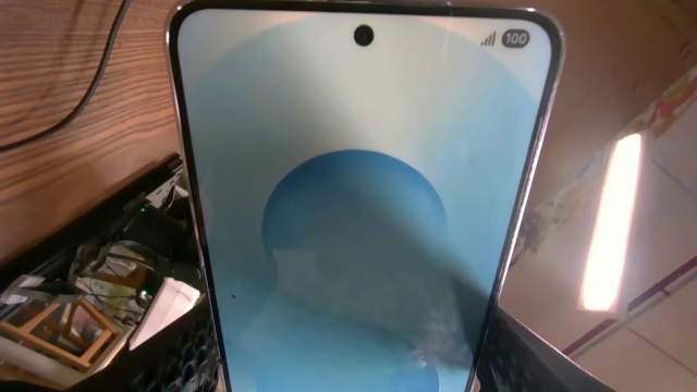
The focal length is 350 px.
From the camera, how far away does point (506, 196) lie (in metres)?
0.075

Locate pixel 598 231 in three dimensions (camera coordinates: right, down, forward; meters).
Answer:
(1.566, 0.215, 2.198)

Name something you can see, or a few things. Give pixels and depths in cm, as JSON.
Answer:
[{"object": "long strip lamp", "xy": [612, 218], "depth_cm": 213.5}]

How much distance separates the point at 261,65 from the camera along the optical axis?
6.6 centimetres

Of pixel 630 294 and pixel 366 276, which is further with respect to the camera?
pixel 630 294

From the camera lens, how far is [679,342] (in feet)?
6.455

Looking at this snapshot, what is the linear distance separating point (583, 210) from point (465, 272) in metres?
2.661

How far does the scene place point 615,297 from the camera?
2171 mm

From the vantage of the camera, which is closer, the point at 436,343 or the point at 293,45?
the point at 293,45

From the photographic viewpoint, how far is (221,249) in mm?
82

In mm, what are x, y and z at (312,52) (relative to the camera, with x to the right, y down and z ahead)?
(-7, -26, 64)

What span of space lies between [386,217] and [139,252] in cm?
44.0

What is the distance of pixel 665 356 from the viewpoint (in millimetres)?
2005

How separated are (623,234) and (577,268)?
1.162ft

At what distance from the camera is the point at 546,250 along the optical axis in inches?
97.52

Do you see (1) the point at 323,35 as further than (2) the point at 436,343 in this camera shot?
No

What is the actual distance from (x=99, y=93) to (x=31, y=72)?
7.3cm

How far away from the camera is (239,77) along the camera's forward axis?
0.220 ft
